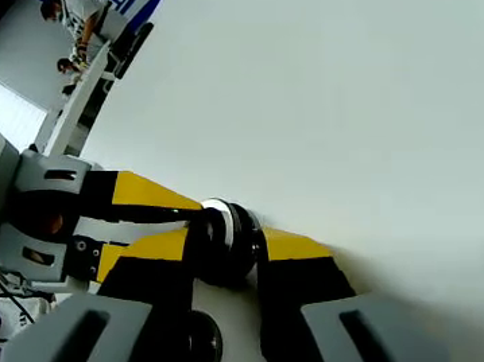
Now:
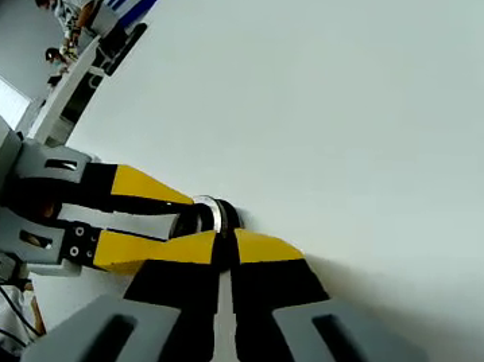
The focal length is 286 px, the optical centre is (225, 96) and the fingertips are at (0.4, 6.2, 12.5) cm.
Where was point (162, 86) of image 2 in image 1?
[170, 85]
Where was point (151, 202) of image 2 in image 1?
[156, 210]
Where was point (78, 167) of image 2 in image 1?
[78, 176]
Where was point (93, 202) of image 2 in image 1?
[97, 213]
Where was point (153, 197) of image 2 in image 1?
[157, 204]
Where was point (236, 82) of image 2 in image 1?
[244, 72]
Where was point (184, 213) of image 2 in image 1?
[193, 219]
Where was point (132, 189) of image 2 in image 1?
[135, 196]
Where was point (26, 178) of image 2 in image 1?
[26, 192]
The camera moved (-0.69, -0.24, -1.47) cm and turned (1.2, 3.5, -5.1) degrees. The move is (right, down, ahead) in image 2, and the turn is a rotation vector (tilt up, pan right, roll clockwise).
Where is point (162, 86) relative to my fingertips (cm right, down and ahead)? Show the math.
Same point in image 1: (170, 85)
Lens distortion: small
With the camera's turn undone = (170, 85) rotated by (-1.2, -3.5, 5.1) degrees = (153, 85)
Disparity in x = 153 - 162 = -9 px, too small to triangulate
Depth ~ 34.8 cm
Right of the camera ~ -7.8 cm
Down from the camera ~ -1.3 cm
From the fingertips = (right, down, depth) - fingertips = (-7.8, -1.3, 34.8) - (0.4, 6.2, 12.5) = (-8.2, -7.5, 22.3) cm
Would closing now pinch that exact spot? no
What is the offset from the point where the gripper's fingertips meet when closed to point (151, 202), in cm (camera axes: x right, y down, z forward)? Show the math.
Same point in image 1: (156, 210)
Lens distortion: large, but it has little effect on this depth
With the camera's turn undone = (156, 210) rotated by (-1.2, -3.5, 5.1) degrees = (126, 212)
Disparity in x = 126 - 151 = -25 px
Pixels from centre = 126 - 225 = -99 px
Depth = (focal length * move right - pixels from centre * move ahead) / disparity = (286 * (-0.69) - (-99) * (-1.47)) / (-25) = (-197.34 - 145.53) / (-25) = -342.87 / (-25) = 13.7 cm
Right of the camera ~ -3.8 cm
Down from the camera ~ 5.5 cm
From the fingertips = (right, down, depth) - fingertips = (-3.8, 5.5, 13.7) - (0.4, 6.2, 12.5) = (-4.2, -0.7, 1.2) cm
Would closing now pinch that exact spot? maybe
